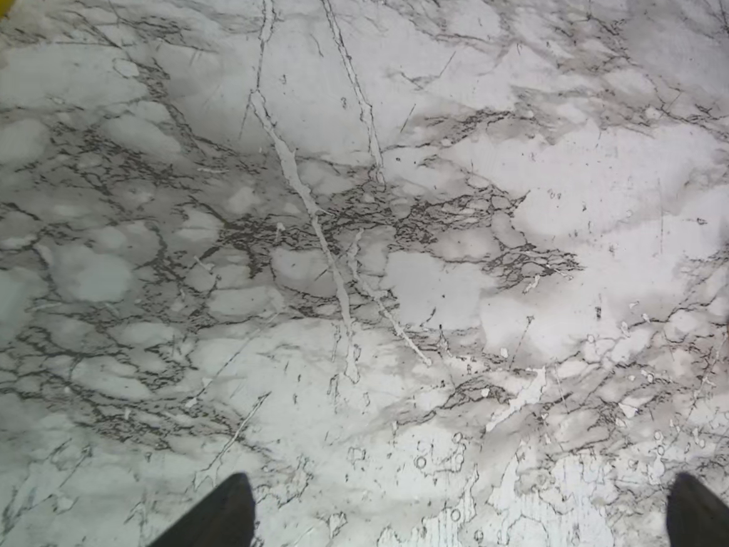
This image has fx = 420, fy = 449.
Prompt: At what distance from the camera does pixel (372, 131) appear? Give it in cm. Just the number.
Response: 25.0

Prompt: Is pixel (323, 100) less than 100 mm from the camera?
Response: No

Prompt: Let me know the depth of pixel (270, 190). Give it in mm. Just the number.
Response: 238

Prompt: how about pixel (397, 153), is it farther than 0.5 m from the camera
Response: No

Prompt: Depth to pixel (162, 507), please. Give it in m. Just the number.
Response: 0.208

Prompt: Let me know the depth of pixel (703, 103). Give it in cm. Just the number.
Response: 28.2

